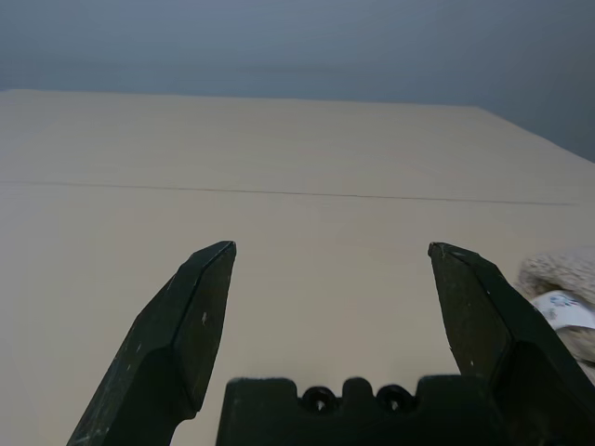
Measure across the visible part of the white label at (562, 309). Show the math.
Actual span ~ 1.6 cm
Endpoints: (562, 291), (563, 326)
Span in pixels = sqrt((563 - 562)**2 + (326 - 291)**2) = 35 px
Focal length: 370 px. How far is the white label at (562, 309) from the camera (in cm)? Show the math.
Depth = focal length * actual span / span in pixels = 370 * 1.6 / 35 = 16.9 cm
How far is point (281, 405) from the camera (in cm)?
6.2
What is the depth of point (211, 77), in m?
0.864
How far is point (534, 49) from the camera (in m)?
0.785
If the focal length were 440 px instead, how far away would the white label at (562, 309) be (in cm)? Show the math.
Depth = focal length * actual span / span in pixels = 440 * 1.6 / 35 = 20.1 cm
